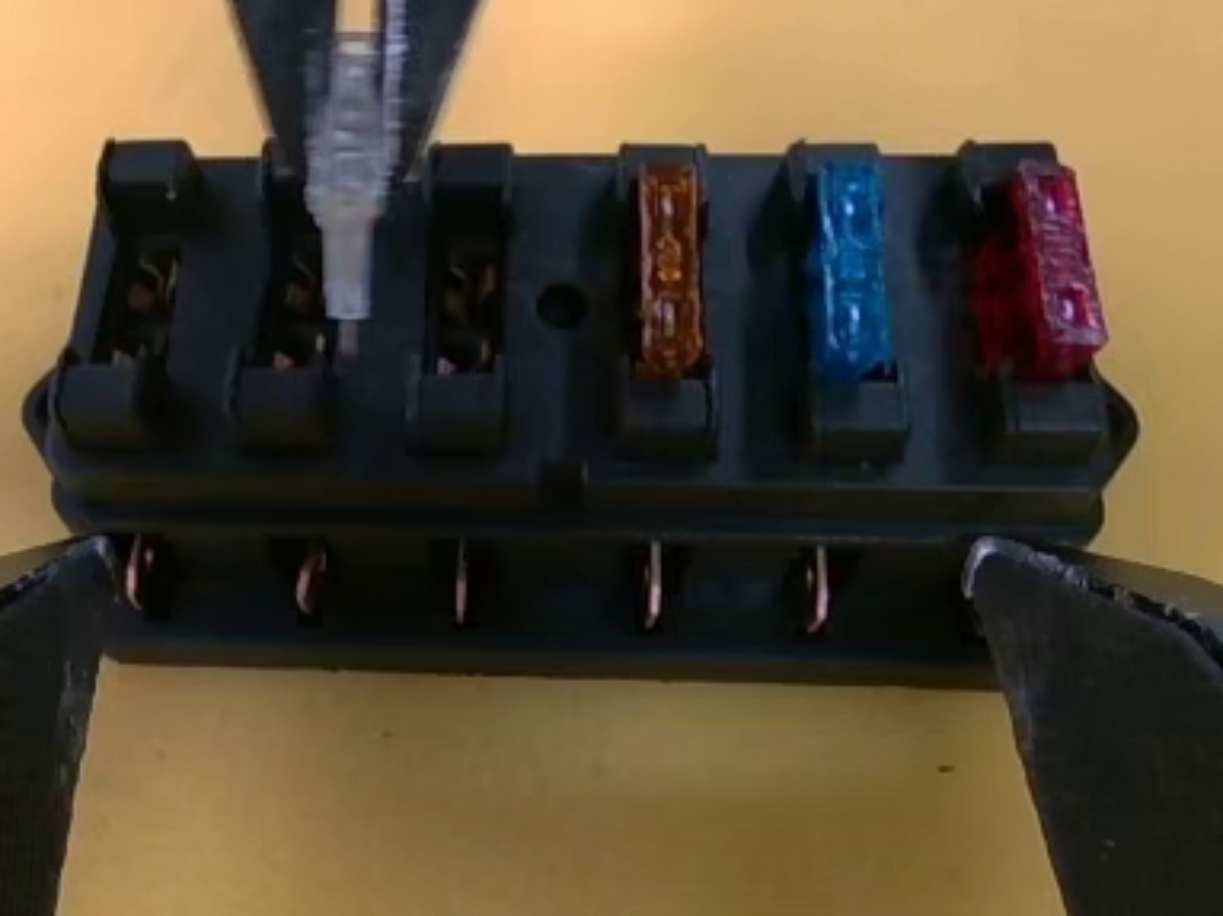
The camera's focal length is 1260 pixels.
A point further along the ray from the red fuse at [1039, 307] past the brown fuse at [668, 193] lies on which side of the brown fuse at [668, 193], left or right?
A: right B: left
B

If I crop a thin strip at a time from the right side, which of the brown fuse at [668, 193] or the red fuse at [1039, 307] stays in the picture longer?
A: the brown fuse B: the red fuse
A

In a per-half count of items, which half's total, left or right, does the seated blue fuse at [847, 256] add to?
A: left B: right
B

